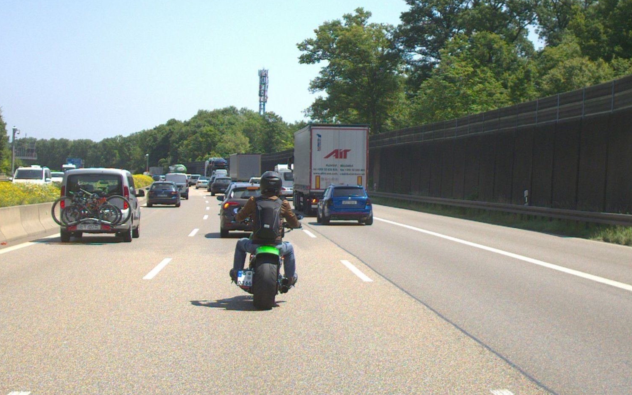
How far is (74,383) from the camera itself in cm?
1074

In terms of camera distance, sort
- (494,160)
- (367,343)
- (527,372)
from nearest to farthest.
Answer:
(527,372), (367,343), (494,160)

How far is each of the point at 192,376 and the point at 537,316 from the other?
261 inches

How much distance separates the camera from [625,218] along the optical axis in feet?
134

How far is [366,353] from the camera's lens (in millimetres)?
12881

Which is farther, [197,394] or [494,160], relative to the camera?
[494,160]

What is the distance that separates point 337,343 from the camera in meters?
13.8

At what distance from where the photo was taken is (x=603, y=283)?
22371 mm

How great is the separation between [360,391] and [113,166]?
983 inches

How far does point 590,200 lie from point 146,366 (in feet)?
133

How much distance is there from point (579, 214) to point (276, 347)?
3409cm

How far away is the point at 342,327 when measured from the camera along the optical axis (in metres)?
15.2

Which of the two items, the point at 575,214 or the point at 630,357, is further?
the point at 575,214

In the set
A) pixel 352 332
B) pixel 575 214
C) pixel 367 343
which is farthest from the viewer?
pixel 575 214

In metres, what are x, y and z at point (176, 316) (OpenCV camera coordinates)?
(-1.56, 1.32, 16.27)

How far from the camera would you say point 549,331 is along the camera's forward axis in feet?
49.6

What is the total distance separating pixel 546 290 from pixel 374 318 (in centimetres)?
490

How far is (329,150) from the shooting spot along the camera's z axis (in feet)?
206

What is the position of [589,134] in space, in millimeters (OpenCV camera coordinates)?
(9653, -2201, 51434)

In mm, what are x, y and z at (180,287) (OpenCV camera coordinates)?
(-1935, 1278, 20691)

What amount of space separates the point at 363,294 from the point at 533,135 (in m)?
43.0

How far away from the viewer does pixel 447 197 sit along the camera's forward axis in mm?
76030

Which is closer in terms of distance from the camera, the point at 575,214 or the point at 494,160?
the point at 575,214
